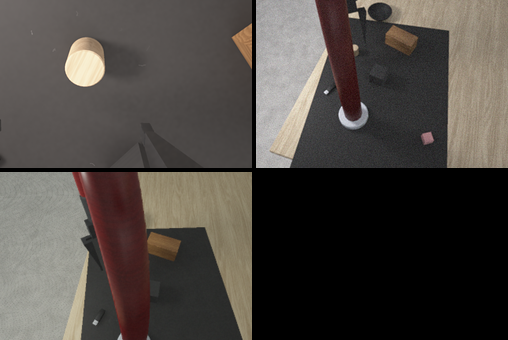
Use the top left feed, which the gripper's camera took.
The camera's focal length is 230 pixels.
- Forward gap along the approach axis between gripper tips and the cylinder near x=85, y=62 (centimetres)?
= 2.7
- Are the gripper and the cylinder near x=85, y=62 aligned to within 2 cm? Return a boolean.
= false
